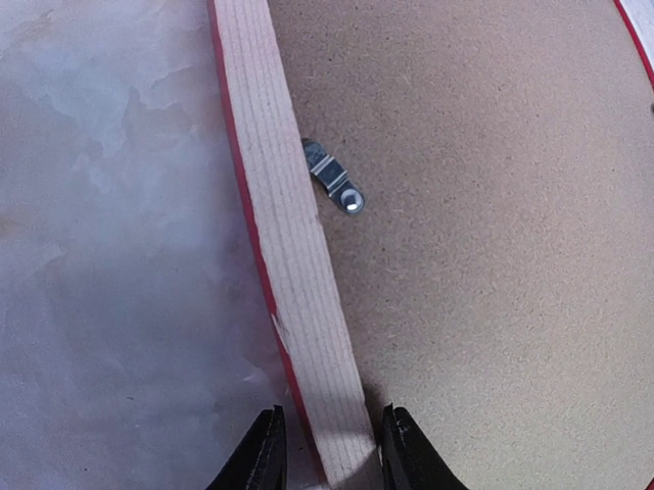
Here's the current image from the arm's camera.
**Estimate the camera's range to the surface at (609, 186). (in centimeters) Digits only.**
13.2

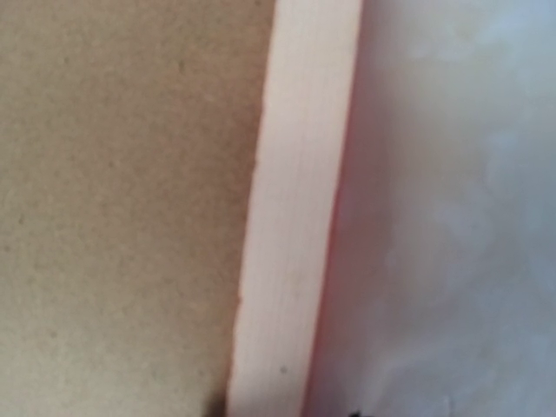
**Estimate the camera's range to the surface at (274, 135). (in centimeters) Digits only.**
9.6

